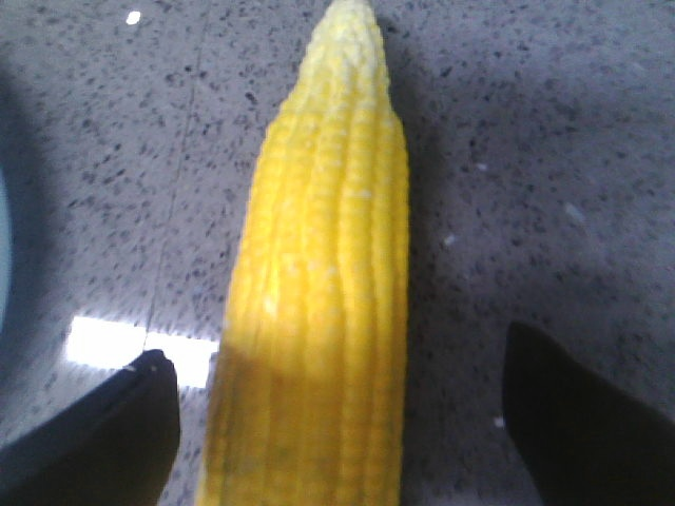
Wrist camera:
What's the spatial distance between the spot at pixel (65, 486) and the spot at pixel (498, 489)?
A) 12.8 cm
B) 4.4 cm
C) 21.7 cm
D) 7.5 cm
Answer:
A
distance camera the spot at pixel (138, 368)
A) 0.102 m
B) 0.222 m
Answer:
A
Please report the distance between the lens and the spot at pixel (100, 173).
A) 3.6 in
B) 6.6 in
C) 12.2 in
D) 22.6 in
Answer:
B
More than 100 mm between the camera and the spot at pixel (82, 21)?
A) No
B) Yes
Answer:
B
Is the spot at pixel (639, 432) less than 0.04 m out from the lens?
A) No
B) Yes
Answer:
A
